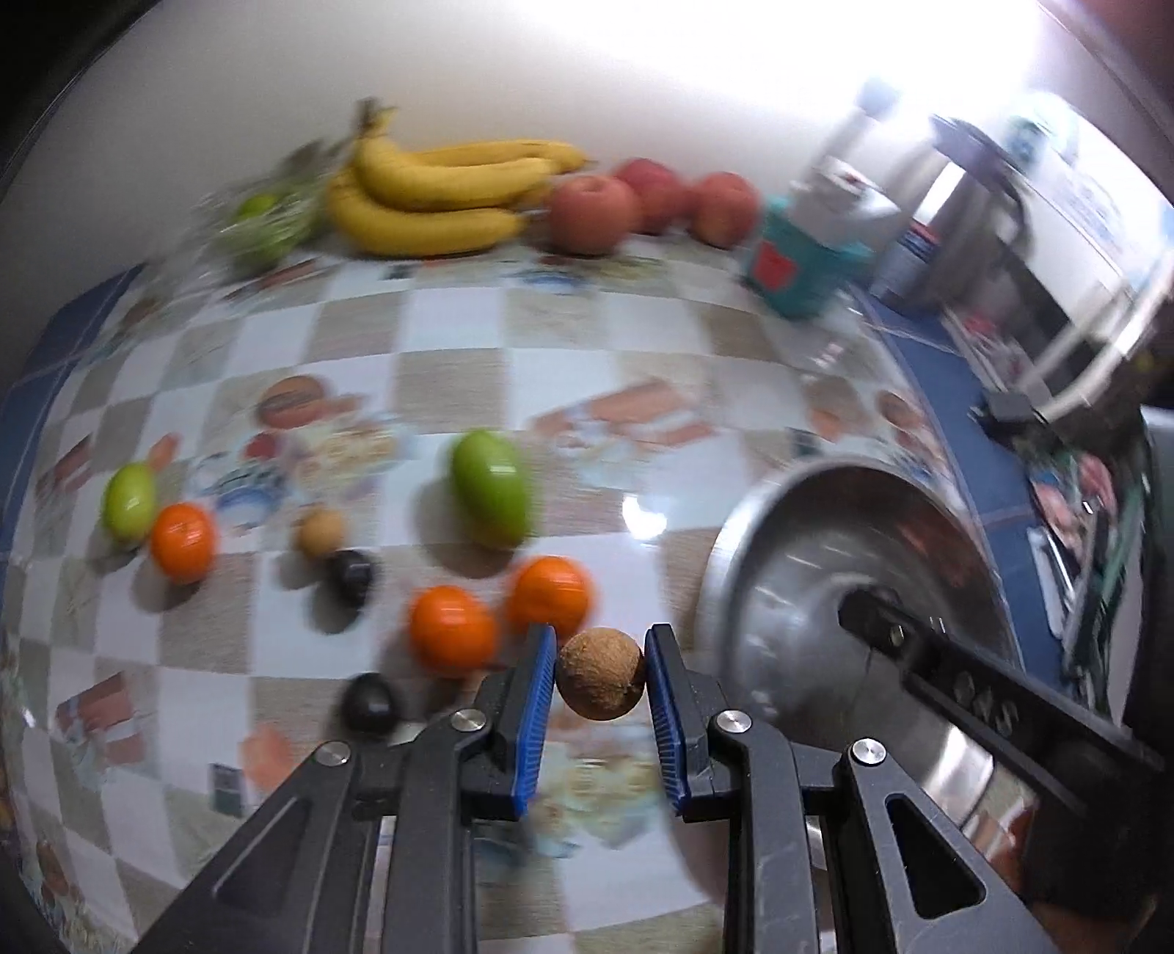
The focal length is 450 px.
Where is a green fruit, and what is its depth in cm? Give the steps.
Pixel: (486, 472)
Edge pixels: (472, 431), (511, 547)
Apparent span = √((511 − 472)² + (547 − 431)²) = 122 px
Real span ≈ 5.3 cm
Depth = focal length × real span / apparent span = 450 × 5.3 / 122 = 19.5 cm
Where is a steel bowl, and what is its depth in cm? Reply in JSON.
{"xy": [821, 528], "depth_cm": 23.9}
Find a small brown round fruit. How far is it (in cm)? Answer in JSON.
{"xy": [601, 664], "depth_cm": 11.2}
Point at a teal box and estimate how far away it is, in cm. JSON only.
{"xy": [797, 273], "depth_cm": 29.8}
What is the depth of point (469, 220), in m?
0.275
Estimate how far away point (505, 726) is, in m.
0.075
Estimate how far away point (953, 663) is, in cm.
7.6
